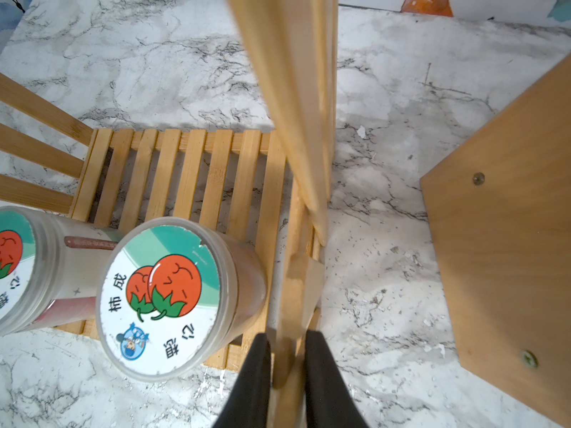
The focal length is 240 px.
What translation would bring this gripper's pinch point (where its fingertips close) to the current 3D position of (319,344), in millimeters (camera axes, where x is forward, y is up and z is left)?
(-8, 6, -13)

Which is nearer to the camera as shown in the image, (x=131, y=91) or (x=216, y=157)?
(x=216, y=157)

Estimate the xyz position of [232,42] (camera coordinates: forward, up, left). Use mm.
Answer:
(303, 204, 67)

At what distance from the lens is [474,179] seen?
15.8 cm

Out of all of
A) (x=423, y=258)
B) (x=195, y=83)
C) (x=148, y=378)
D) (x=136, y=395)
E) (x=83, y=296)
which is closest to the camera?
(x=148, y=378)

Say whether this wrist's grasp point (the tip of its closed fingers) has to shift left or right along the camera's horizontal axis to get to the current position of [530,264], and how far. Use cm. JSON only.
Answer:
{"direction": "right", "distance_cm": 12.3}

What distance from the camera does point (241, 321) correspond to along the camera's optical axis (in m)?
0.152

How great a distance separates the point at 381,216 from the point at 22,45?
0.588 meters

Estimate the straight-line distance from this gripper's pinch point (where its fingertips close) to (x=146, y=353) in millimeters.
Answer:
76

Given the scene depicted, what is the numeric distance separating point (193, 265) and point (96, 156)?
0.225 meters

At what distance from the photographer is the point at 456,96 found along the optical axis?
0.784 ft

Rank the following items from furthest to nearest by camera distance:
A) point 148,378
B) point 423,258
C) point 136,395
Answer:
point 136,395
point 423,258
point 148,378

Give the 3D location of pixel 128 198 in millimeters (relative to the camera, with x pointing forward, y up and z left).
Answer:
(252, 15, 167)

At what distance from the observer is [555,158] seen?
107 millimetres

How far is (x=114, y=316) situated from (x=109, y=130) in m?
0.227

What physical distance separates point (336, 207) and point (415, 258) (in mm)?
80

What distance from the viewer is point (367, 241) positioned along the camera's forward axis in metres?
0.222

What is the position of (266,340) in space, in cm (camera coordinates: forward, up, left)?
(9.0, -4.4, 0.7)

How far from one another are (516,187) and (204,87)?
1.012 ft

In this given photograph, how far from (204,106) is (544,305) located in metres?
0.325

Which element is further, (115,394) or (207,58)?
(207,58)

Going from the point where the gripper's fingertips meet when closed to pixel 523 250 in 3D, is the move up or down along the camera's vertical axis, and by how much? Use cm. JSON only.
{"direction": "up", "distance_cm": 3.2}

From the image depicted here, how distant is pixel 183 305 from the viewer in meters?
0.125

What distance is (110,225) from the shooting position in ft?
0.852

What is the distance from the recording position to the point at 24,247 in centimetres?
15.0

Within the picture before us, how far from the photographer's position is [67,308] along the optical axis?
173mm
